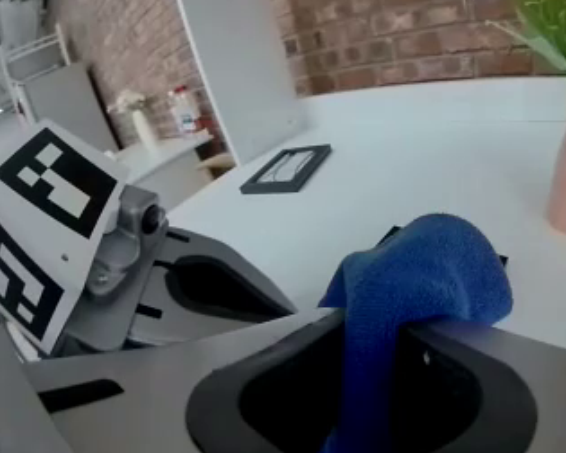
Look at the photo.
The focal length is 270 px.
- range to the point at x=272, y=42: 56.8 centimetres
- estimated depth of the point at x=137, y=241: 16.2 centimetres
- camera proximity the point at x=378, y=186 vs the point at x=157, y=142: the point at x=378, y=186
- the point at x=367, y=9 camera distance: 46.4 centimetres
